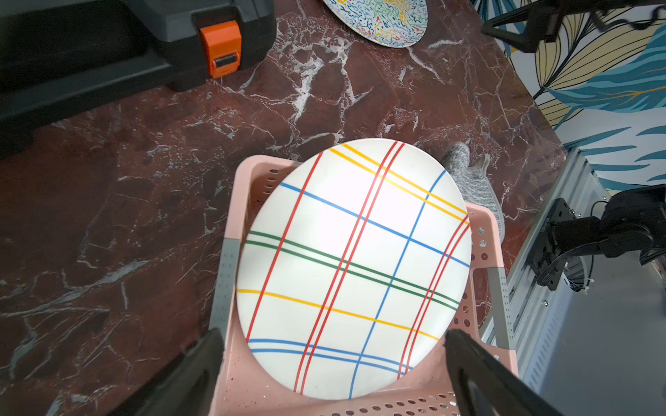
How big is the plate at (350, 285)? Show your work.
Actual size ≈ 25.0 cm
Edges: (285, 386), (422, 150)
Size in the image = √((422 - 285)² + (386 - 150)²) = 273 px
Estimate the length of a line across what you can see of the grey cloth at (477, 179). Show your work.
Actual size ≈ 13.9 cm
Edges: (455, 143), (504, 223)
Size in the image = √((504 - 455)² + (223 - 143)²) = 94 px
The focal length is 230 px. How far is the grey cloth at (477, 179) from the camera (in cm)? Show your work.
Distance = focal length · actual size / size in the image = 230 · 13.9 / 94 = 34.0 cm
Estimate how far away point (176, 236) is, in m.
0.225
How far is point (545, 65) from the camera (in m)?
0.570
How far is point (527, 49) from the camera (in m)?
0.351
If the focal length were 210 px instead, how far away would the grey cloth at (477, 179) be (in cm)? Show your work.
Distance = focal length · actual size / size in the image = 210 · 13.9 / 94 = 31.1 cm
